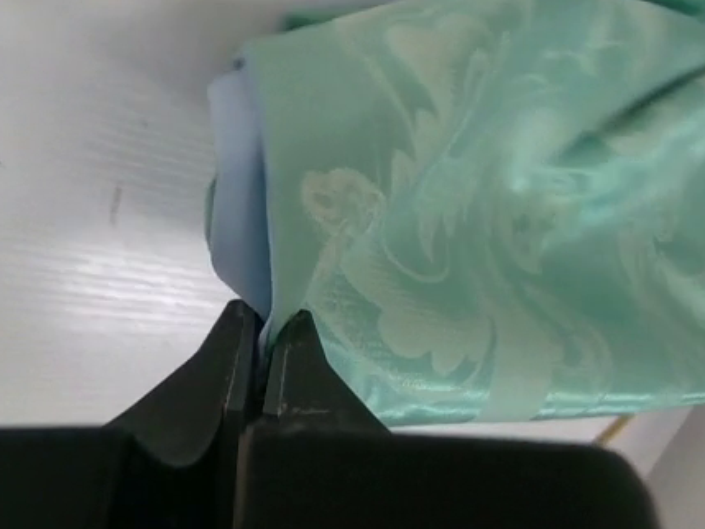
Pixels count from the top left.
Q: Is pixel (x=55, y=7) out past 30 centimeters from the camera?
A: Nope.
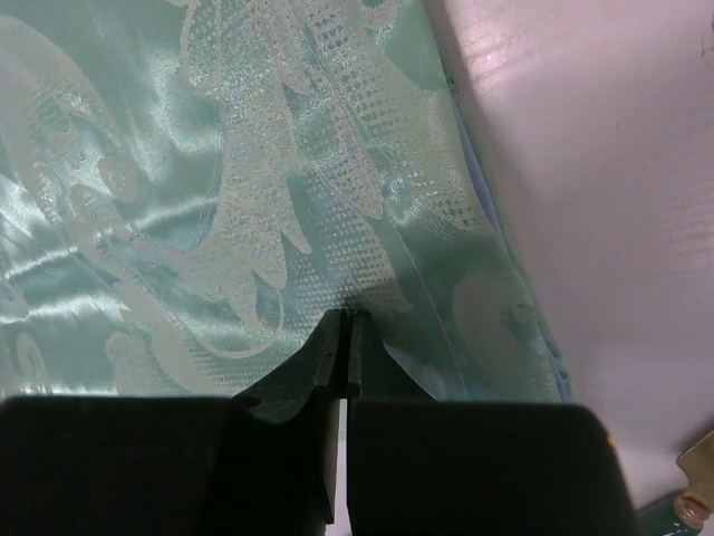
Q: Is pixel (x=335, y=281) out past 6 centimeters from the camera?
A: Yep.
